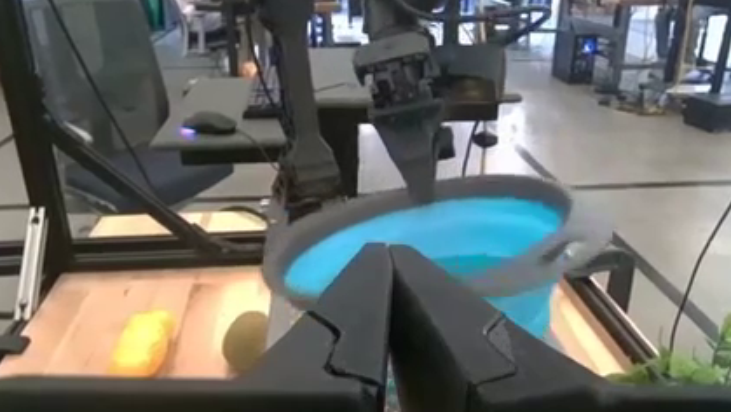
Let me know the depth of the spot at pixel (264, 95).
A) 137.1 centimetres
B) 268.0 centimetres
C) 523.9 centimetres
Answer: A
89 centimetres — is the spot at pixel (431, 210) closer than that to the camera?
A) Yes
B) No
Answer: A
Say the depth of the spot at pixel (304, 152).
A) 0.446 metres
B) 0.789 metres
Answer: B
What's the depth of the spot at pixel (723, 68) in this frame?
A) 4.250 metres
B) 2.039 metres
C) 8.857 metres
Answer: A
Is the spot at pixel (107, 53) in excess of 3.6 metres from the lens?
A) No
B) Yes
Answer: A
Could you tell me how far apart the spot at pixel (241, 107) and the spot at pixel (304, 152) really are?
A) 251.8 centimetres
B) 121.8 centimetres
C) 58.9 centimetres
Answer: C
